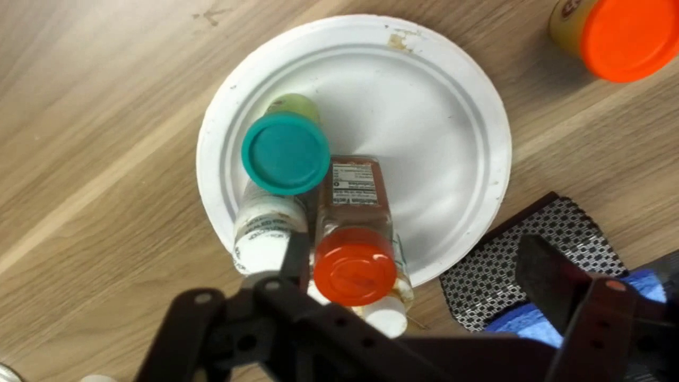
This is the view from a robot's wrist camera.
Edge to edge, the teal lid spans 5.0 centimetres.
